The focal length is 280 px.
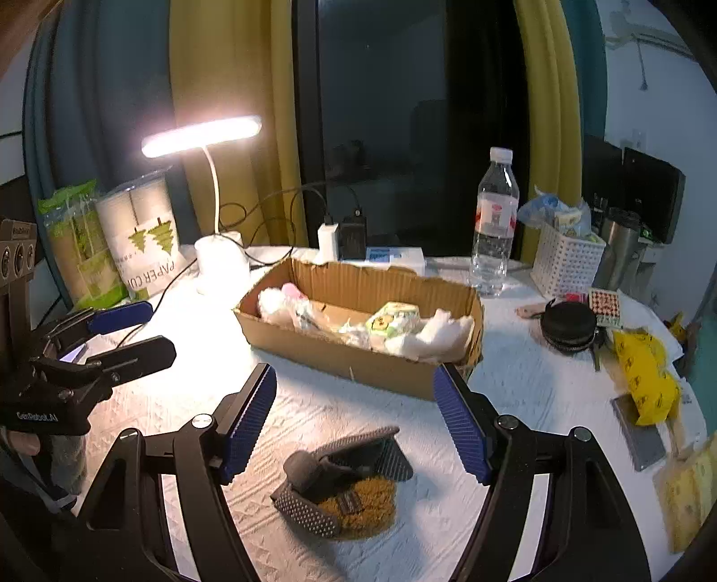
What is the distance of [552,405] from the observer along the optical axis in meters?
0.224

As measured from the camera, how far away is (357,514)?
0.140m

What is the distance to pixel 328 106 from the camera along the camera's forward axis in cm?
67.3

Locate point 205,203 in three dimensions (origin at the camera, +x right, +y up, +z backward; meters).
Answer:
(-0.356, 0.214, -0.569)

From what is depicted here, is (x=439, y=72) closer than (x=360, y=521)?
No

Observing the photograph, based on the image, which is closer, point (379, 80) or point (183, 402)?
point (183, 402)

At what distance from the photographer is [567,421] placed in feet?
0.668

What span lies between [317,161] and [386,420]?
743 millimetres

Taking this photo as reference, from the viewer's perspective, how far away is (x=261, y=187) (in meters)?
0.640

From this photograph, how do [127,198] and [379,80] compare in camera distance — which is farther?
[379,80]

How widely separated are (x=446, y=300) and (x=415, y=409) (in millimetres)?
137

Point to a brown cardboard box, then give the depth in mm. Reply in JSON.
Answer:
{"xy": [341, 358], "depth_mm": 261}

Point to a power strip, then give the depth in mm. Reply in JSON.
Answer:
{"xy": [390, 258], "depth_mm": 469}

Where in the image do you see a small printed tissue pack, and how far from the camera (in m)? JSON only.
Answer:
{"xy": [392, 320], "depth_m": 0.306}

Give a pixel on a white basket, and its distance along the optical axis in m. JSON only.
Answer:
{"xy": [567, 264], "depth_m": 0.337}

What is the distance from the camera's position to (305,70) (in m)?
0.590

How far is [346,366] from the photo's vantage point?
0.268 metres

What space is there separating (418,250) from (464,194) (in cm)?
57.1

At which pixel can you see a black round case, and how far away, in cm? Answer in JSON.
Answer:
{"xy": [569, 327], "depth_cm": 26.9}

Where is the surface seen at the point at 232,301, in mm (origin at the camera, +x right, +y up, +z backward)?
(-197, -15, -417)

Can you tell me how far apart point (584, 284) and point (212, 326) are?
0.599 m

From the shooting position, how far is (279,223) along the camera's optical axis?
0.692m

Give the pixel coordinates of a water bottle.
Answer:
[493, 228]
